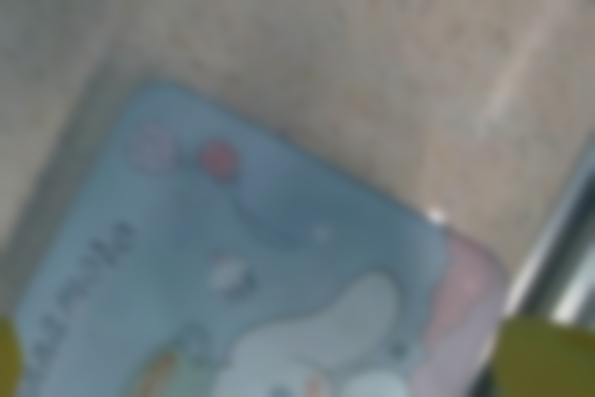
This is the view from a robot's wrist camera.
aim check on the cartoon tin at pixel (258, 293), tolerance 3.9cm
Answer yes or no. yes
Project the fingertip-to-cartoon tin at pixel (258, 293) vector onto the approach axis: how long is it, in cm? around 4.0cm
